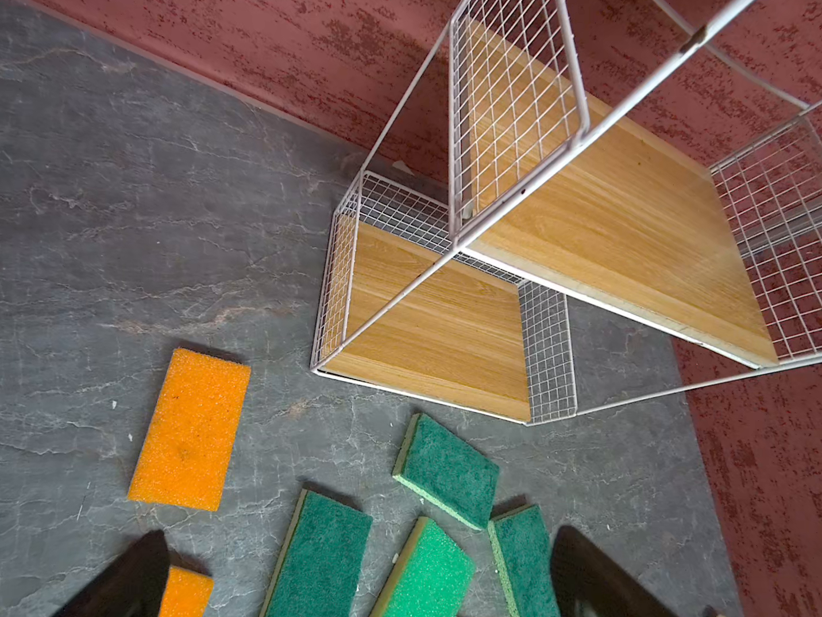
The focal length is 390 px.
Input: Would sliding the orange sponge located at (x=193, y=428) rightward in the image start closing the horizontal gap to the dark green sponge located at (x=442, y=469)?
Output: Yes
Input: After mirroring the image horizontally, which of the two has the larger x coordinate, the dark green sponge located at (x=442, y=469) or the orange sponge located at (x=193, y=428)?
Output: The orange sponge
